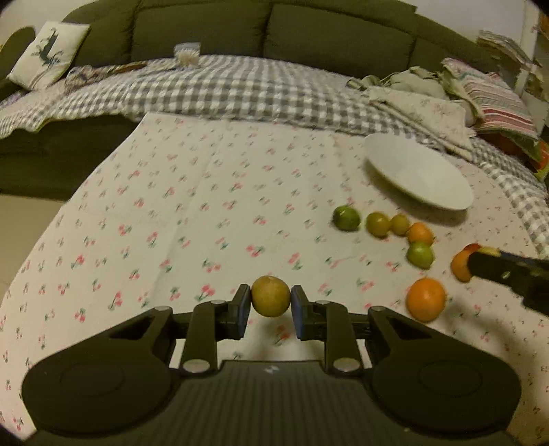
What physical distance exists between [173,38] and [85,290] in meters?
1.040

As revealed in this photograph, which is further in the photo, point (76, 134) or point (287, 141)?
point (76, 134)

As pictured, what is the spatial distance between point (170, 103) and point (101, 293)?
1.373 feet

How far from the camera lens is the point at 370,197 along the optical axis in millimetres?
345

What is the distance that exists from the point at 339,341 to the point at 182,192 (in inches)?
11.34

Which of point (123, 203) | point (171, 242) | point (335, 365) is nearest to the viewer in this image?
point (335, 365)

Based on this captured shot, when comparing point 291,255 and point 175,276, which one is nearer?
point 175,276

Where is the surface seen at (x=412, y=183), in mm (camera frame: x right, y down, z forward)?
(242, -81, 388)

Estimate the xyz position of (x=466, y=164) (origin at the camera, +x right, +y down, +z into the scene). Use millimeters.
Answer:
(460, -155, 457)

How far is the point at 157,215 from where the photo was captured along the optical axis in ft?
0.919

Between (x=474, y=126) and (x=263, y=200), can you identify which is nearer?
(x=263, y=200)

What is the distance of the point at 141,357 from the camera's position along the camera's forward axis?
0.059 m

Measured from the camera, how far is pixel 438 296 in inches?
7.87

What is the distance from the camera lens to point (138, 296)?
20.8cm

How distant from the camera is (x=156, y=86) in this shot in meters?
0.461

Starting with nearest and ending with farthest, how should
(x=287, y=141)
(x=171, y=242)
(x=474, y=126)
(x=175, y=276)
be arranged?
(x=175, y=276) < (x=171, y=242) < (x=287, y=141) < (x=474, y=126)

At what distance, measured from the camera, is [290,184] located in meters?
0.346

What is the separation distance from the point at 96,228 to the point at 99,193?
7.2 centimetres

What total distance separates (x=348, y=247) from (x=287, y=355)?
0.455ft

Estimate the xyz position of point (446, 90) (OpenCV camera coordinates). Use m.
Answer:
(0.592, -0.473, 0.616)

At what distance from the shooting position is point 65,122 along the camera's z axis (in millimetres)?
464

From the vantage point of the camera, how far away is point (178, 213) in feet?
0.940

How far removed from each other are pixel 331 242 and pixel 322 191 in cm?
9.1
